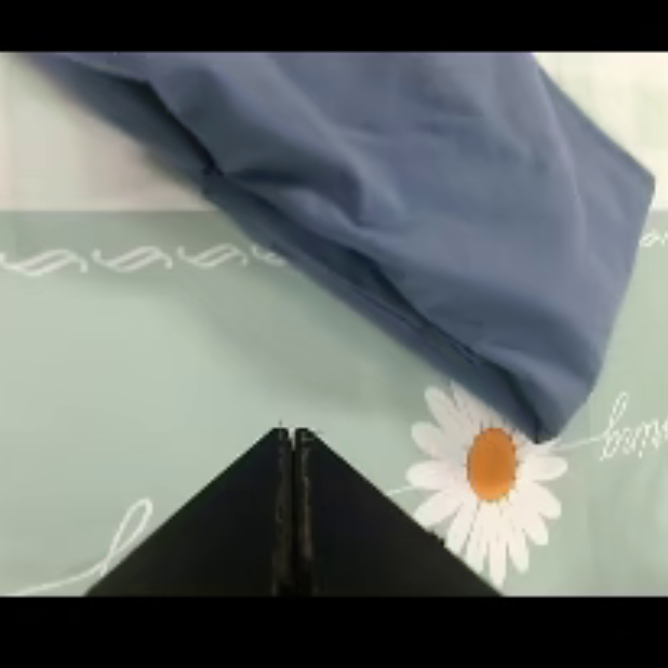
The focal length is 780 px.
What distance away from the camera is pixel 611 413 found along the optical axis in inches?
18.97

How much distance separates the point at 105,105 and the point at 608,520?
368mm

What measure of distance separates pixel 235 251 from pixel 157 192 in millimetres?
41

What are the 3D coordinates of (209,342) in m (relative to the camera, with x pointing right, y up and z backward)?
(-0.052, -0.003, -0.322)

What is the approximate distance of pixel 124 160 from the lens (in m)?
0.303

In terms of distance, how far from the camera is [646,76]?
523mm

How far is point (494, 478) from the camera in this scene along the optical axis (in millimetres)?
418

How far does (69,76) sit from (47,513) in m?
0.164

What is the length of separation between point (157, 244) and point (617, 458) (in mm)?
320

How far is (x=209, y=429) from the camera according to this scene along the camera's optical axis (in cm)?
31.9

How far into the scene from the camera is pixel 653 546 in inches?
19.72

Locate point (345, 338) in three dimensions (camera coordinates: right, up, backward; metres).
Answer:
(0.005, -0.002, -0.364)

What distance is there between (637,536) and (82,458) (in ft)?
1.170

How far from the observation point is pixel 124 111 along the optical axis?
0.304 metres

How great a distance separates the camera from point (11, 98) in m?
0.278

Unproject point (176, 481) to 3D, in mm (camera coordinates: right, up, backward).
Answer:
(-63, -59, -310)

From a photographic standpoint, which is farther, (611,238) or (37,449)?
(611,238)

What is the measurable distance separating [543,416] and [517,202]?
4.54 inches

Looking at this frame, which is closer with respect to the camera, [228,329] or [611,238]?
[228,329]

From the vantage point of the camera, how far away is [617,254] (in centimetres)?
45.2

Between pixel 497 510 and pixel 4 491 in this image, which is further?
pixel 497 510
